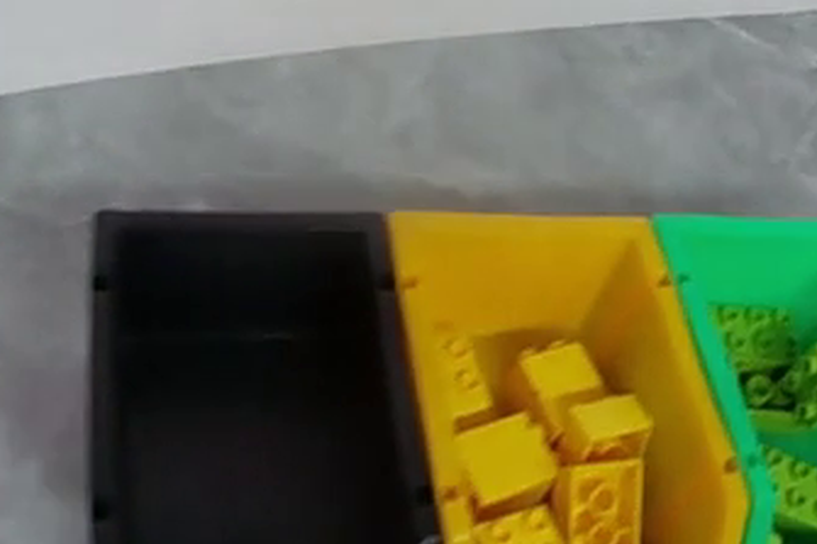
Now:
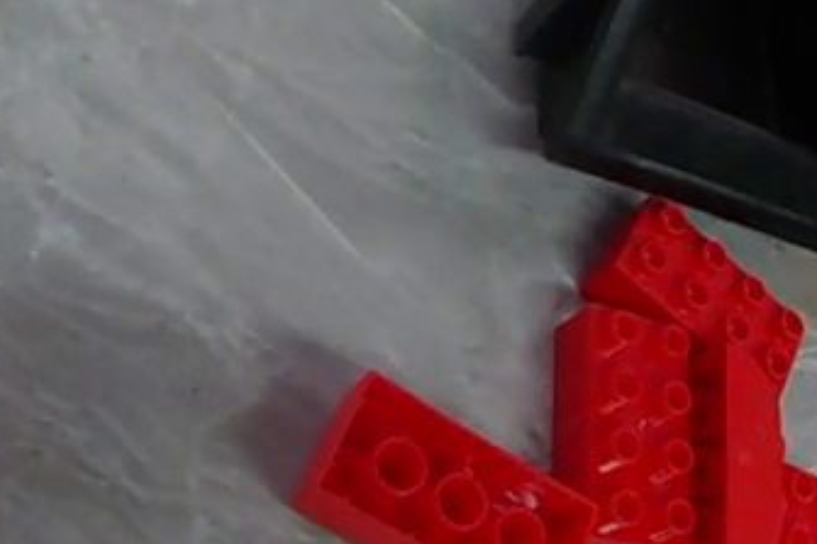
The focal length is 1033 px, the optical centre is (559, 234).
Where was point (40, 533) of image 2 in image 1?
out of view
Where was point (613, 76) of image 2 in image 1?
out of view
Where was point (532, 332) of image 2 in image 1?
out of view
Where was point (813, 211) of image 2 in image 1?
out of view
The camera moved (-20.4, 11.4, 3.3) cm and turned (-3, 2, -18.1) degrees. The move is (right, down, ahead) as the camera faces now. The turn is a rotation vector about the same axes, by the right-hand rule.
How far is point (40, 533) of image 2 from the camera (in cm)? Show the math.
In image 1: out of view, so can't triangulate
Depth ≈ 18.9 cm
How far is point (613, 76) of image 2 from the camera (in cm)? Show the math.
In image 1: out of view, so can't triangulate
Depth ≈ 26.8 cm
